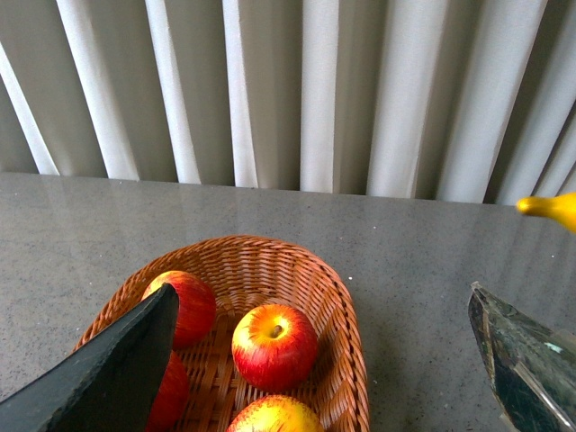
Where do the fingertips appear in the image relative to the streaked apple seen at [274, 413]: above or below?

above

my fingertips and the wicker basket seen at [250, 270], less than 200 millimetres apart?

nope

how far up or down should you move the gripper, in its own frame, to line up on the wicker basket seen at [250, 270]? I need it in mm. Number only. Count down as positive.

199

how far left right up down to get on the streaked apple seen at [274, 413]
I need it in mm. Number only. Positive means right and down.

[-17, 151]

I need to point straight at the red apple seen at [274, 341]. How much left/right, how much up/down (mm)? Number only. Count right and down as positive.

[-19, 159]

